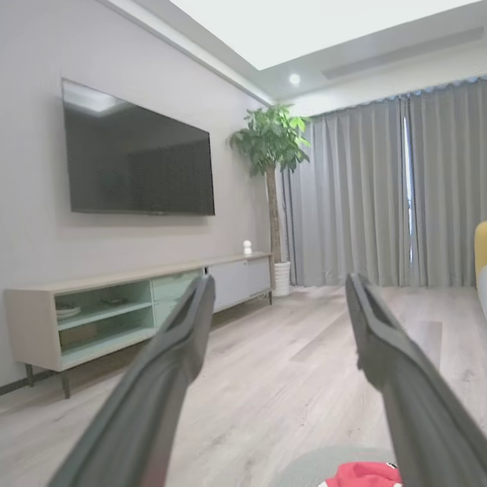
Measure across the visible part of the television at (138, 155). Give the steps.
Physical size ≈ 70.7 cm
Edge pixels: (137, 212), (139, 105)
Size in pixels = √((139 - 137)² + (212 - 105)²) = 107 px
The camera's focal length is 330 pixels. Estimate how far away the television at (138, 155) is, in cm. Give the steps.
Depth = focal length × physical size / size in pixels = 330 × 70.7 / 107 = 218.0 cm
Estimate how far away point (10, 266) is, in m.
1.601
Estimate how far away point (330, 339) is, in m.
2.031
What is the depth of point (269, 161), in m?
3.416
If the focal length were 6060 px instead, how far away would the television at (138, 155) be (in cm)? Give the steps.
Depth = focal length × physical size / size in pixels = 6060 × 70.7 / 107 = 4004.1 cm
